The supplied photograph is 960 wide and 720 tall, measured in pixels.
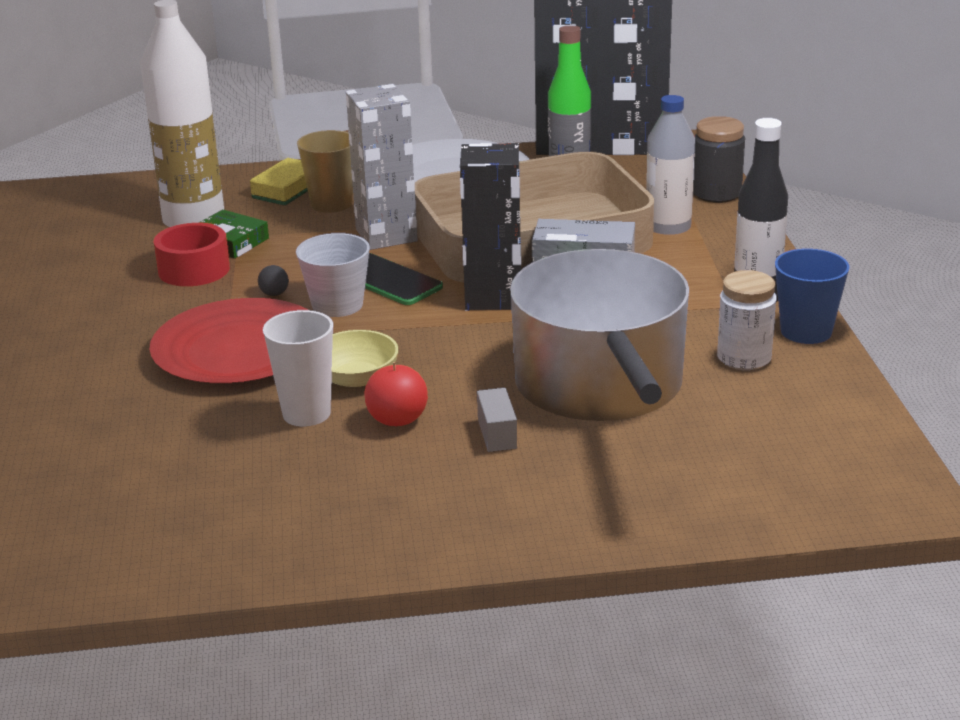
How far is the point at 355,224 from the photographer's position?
2.19 metres

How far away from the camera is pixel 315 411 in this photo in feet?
5.66

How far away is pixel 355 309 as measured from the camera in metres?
1.96

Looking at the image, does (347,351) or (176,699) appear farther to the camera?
(176,699)

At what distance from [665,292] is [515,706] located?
3.649 ft

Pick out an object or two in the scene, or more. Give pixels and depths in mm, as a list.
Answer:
- jar (746, 320): 1772 mm
- cup (301, 364): 1685 mm

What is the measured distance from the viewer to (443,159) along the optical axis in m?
2.37

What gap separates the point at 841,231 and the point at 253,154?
1.82 meters

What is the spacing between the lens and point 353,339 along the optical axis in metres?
1.85

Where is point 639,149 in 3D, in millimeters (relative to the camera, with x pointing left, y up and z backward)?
(-242, 320, -2370)

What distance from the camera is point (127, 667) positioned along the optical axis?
9.188ft

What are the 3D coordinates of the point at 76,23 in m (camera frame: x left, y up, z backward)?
(1.312, 1.095, -5.074)

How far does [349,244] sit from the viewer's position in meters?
1.98

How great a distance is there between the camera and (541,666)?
277.1 cm

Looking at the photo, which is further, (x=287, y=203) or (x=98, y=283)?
(x=287, y=203)

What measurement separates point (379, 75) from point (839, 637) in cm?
301.6

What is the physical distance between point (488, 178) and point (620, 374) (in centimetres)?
32.1

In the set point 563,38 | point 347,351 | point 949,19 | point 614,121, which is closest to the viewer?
point 347,351
